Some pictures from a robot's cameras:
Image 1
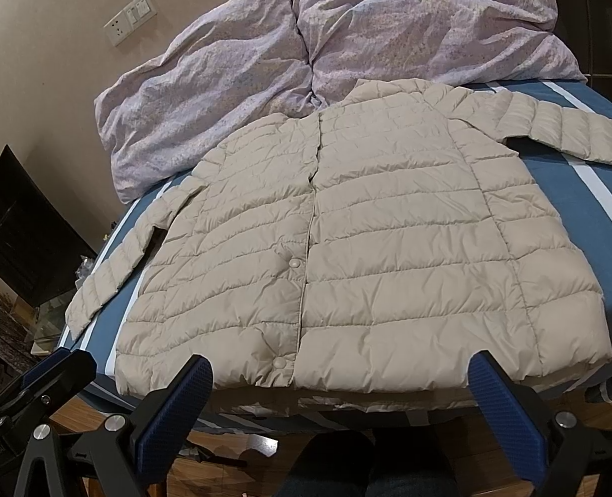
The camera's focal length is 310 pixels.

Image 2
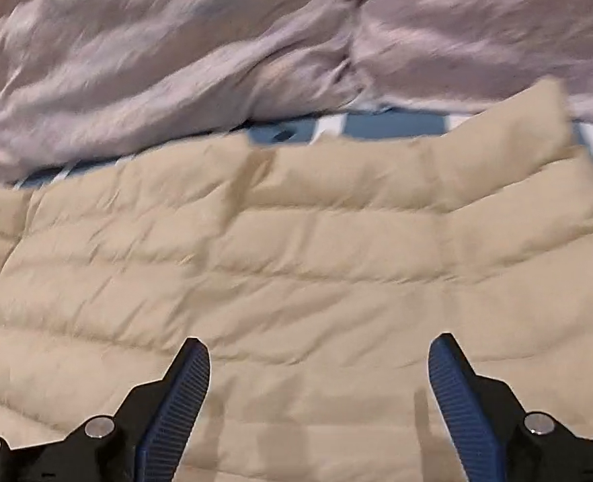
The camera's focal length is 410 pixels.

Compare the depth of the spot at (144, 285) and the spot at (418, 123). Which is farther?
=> spot at (418, 123)
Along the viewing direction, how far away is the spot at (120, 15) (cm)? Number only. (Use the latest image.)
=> 40.8
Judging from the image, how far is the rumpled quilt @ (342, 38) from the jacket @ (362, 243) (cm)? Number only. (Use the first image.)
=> 47.4
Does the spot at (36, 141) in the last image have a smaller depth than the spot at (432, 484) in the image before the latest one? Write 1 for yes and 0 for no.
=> 0
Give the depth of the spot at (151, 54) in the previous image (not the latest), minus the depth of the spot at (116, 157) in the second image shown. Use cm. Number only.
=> 14.4
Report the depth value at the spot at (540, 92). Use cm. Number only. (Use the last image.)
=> 18.1
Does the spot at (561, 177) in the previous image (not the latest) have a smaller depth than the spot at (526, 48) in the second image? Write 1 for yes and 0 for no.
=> 1
